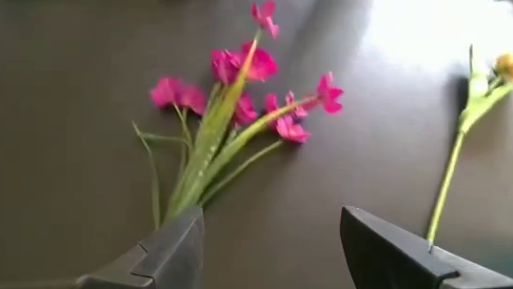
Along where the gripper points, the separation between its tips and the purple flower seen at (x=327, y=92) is 21.1cm.
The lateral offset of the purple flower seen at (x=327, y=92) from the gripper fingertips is 6.0cm right.
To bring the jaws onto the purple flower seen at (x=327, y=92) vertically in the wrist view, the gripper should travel 1.6cm up.
